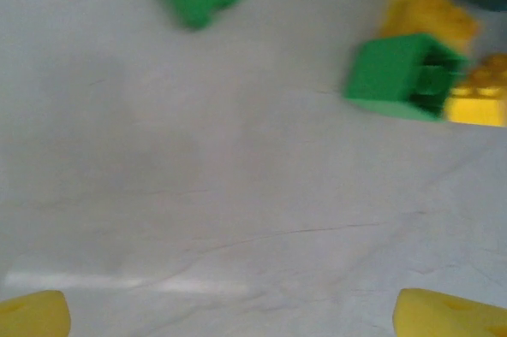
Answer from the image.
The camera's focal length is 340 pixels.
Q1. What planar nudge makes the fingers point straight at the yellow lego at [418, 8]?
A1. Right: 0.095m, up: 0.077m

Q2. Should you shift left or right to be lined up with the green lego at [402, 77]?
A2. Right

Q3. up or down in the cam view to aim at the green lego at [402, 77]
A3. Up

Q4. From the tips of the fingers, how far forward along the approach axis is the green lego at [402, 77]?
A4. Approximately 0.089m

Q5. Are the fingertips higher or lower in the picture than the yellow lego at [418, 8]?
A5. Lower

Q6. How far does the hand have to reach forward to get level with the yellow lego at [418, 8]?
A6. Approximately 0.119m

